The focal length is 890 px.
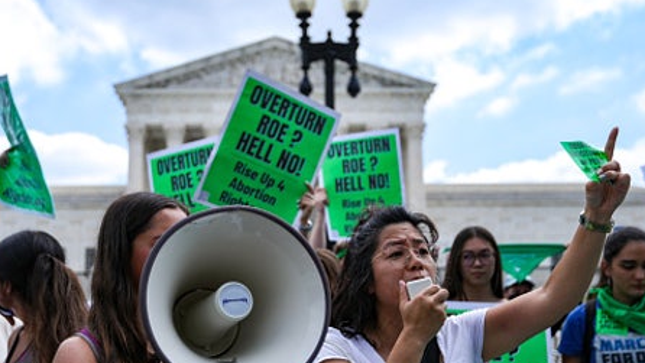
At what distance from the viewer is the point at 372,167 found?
7.45 m

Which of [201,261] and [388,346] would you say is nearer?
[201,261]

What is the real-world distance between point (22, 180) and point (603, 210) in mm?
4364

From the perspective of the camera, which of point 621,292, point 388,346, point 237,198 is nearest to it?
point 388,346

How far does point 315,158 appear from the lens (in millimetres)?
6100

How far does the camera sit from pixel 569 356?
4.53m

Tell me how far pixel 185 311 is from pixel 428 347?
2.74 ft

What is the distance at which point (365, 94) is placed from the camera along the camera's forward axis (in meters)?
53.8

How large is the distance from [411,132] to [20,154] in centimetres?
4858

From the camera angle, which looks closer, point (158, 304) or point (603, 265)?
point (158, 304)

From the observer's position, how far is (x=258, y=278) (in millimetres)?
1938

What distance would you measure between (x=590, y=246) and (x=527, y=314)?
26 centimetres

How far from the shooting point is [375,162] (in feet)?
24.4

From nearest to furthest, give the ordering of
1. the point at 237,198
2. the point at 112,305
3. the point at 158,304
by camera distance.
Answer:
1. the point at 158,304
2. the point at 112,305
3. the point at 237,198

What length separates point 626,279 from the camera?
4.46 meters

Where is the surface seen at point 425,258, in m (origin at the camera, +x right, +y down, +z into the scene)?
(0.30, 0.22, 2.58)

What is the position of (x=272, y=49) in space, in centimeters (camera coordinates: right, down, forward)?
(-310, -817, 5500)

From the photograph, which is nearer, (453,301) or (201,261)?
(201,261)

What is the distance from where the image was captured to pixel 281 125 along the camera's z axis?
6.06m

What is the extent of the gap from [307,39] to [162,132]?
141 feet

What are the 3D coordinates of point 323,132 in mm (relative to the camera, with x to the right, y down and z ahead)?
(4, -340, 6135)

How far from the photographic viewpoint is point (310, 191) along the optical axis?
6.01 meters

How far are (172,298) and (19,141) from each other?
444cm
